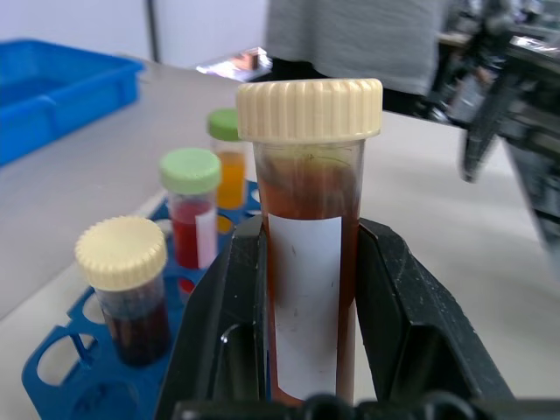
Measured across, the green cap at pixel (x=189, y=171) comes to 3cm.
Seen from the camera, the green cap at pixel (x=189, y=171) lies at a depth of 19cm.
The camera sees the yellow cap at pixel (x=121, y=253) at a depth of 13cm.
